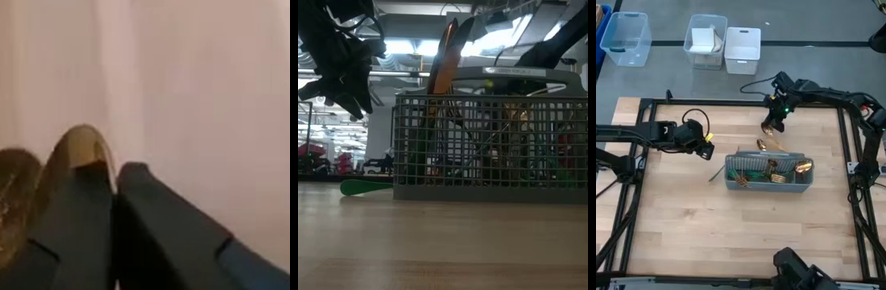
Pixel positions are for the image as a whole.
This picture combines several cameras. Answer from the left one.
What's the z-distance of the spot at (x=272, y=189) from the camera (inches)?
7.5 inches
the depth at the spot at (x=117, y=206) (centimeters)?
9.2 centimeters
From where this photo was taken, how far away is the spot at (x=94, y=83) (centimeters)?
20.6 centimeters
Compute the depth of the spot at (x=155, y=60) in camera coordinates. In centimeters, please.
20.4 centimeters
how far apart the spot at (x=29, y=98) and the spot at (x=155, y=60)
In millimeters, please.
47 millimeters
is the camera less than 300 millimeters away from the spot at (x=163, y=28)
yes
